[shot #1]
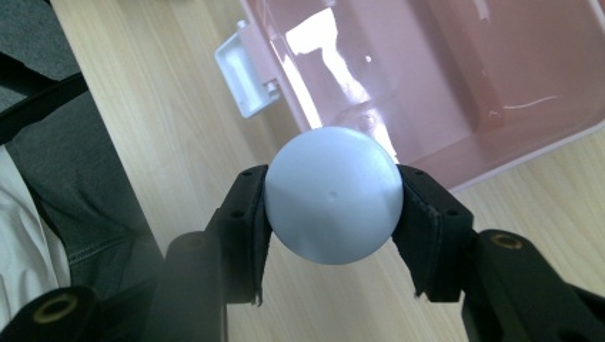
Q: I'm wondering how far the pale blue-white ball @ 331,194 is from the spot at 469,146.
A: 0.224 m
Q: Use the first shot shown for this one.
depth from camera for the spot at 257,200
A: 0.082 m
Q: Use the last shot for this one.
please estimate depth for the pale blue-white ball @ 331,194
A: 0.081 m
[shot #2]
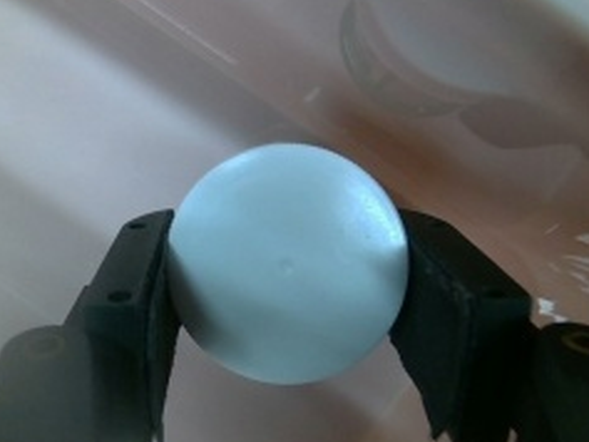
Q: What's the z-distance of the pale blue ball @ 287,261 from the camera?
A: 0.084 m
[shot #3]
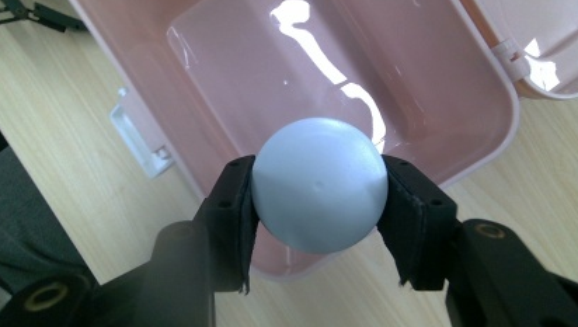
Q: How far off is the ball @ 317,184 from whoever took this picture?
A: 0.080 m
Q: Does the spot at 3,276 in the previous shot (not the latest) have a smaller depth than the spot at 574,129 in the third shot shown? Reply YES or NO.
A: YES
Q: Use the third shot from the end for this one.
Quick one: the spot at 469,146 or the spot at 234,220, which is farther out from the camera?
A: the spot at 469,146
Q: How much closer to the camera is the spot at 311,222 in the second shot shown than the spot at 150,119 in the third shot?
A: 0.067 m
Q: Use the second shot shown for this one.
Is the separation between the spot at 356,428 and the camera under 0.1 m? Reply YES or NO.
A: NO
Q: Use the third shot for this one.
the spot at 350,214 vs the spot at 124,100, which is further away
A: the spot at 124,100
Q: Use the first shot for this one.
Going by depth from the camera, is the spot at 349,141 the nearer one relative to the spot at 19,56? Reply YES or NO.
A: YES
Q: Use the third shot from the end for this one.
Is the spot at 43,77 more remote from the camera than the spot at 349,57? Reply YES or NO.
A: YES
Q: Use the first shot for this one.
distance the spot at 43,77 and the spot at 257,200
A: 0.609 m
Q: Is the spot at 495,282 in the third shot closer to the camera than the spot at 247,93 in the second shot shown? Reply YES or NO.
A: YES
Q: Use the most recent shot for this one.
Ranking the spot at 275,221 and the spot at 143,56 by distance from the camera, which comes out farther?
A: the spot at 143,56
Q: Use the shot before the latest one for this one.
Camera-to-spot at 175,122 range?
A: 0.159 m
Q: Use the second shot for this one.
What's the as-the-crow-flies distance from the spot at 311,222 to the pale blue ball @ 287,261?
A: 0.007 m
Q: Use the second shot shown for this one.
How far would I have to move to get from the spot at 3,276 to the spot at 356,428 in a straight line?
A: 0.122 m
